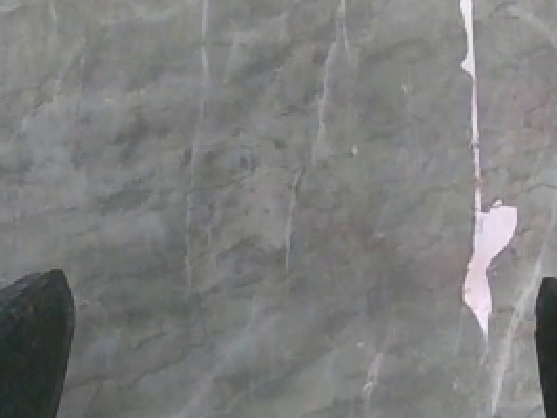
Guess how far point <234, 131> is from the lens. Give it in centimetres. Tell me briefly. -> Somewhere near 20.1 centimeters.
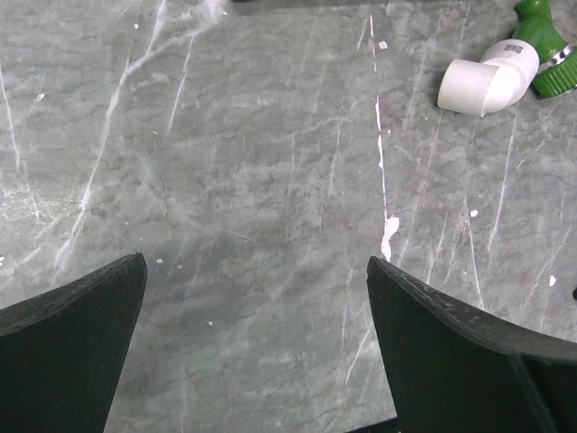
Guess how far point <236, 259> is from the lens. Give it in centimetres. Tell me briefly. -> Somewhere near 22.1 centimeters.
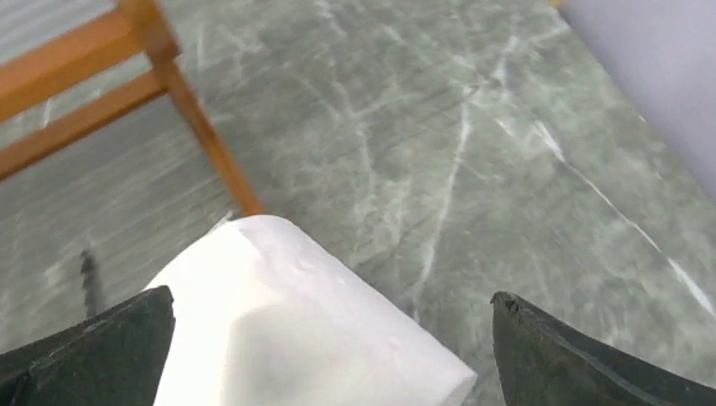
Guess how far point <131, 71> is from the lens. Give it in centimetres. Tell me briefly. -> Somewhere near 39.7 centimeters.
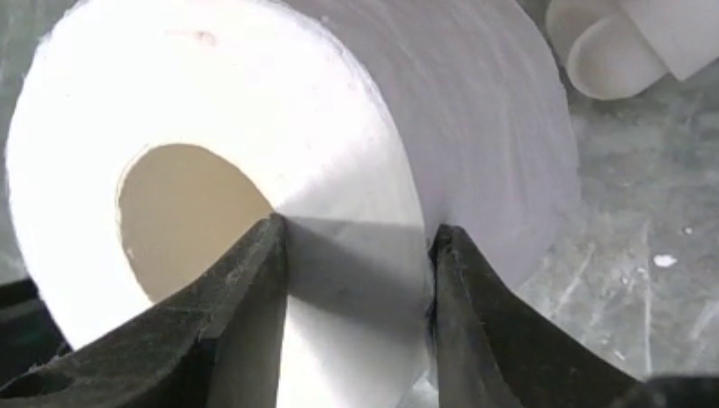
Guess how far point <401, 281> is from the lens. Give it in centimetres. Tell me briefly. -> Somewhere near 13.6 centimeters.
